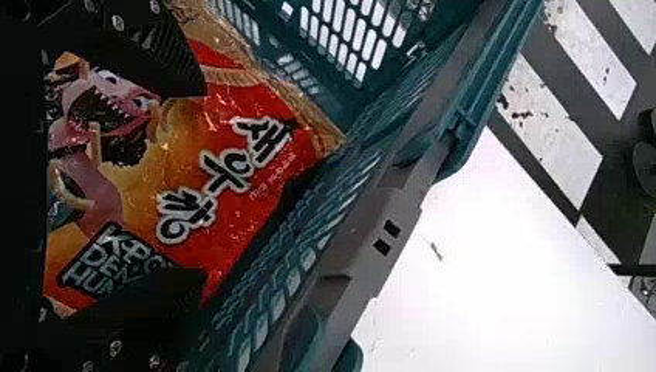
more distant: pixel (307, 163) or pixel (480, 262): pixel (480, 262)
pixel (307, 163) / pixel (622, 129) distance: 233.0 cm
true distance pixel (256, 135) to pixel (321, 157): 4.7 cm
